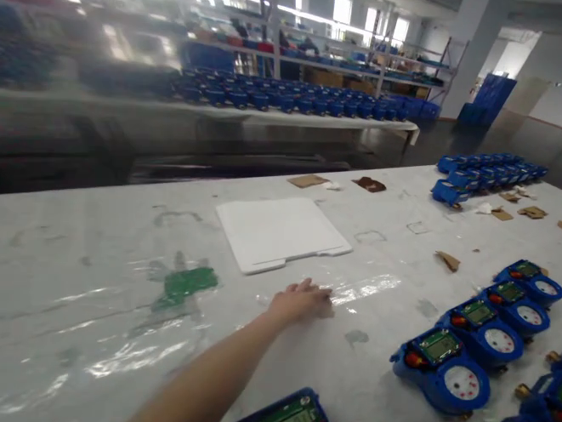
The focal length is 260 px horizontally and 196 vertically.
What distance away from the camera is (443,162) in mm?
1174

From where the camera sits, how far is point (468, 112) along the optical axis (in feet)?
21.527

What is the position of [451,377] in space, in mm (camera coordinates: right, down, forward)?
(229, 326, 298)

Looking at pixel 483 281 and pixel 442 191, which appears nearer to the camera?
pixel 483 281

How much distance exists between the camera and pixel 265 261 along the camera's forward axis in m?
0.666

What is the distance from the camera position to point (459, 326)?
0.359m

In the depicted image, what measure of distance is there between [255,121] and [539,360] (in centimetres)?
193.0

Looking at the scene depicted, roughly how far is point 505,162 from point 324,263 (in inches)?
52.62

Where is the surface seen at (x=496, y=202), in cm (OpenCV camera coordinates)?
(88.9, -7.1, 91.0)

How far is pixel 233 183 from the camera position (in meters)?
1.053

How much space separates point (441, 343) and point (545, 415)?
0.606ft

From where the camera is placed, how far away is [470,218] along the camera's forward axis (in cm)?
82.9

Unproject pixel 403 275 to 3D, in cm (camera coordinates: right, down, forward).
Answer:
(27.9, 20.8, 58.4)

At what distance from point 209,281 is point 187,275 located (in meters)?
0.046

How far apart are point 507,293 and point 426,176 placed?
0.933 meters

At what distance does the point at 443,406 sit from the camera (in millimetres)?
288

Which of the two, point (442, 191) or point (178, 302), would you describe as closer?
point (178, 302)

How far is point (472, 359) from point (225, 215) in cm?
73.6

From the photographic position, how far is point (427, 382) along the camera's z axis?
30.7 cm

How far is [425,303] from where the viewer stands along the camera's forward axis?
0.508 meters
